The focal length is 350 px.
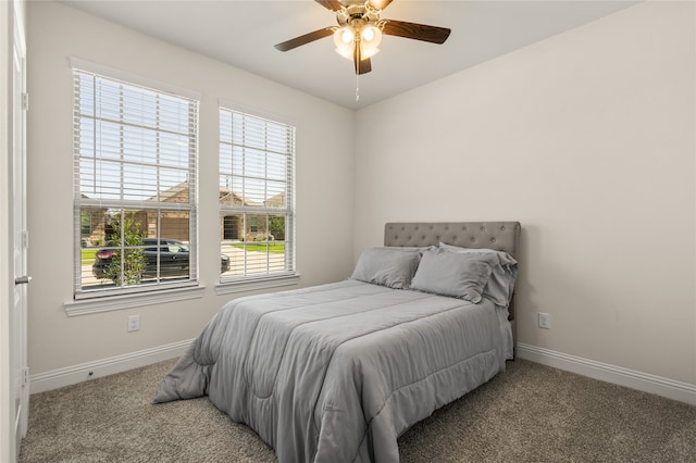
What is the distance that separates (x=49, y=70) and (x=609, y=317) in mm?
4477

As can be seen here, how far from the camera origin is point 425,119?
387 centimetres

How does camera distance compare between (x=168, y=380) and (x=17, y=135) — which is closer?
(x=17, y=135)

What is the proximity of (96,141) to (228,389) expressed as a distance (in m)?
2.14

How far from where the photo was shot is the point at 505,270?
9.79 feet

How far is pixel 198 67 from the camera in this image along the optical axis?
3254 millimetres

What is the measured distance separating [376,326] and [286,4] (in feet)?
7.57

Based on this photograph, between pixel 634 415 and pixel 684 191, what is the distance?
4.88ft

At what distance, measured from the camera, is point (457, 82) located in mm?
3578

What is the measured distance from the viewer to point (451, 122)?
363 cm

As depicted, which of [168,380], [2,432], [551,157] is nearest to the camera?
[2,432]

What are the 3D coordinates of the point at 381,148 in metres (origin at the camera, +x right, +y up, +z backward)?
(0.41, 1.02, -4.35)

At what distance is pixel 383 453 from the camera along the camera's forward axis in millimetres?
1493

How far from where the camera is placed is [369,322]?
79.0 inches

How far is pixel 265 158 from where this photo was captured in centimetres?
386

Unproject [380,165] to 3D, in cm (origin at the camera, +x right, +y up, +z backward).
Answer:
(39, 81, -436)

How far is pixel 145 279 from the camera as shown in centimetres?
302

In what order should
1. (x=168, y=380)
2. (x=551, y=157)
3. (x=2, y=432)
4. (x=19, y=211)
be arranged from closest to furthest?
(x=2, y=432) → (x=19, y=211) → (x=168, y=380) → (x=551, y=157)

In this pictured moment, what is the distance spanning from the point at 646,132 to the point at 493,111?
3.89 ft

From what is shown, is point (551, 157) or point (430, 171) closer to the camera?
point (551, 157)

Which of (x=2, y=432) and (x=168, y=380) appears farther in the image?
(x=168, y=380)

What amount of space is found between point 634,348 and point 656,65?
6.59ft

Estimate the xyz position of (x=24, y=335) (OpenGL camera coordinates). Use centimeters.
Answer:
(-196, -63, -215)
